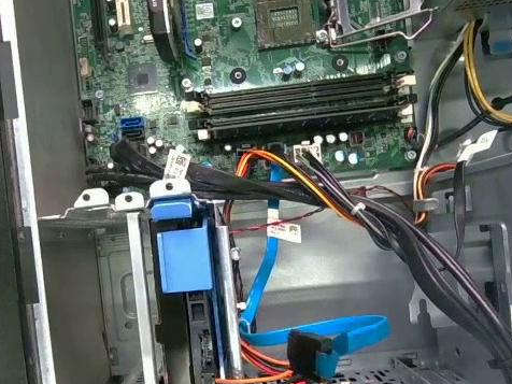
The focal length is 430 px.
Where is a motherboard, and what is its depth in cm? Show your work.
Location: (213, 69)
Edges: (80, 76), (411, 76)
Size in pixels = 411 − 80 = 331 px
True size ≈ 23.7 cm
Distance from the camera = focal length × true size / size in pixels = 430 × 23.7 / 331 = 30.8 cm
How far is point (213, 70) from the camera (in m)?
0.316
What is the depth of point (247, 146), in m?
0.295
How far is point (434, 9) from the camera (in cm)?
27.8
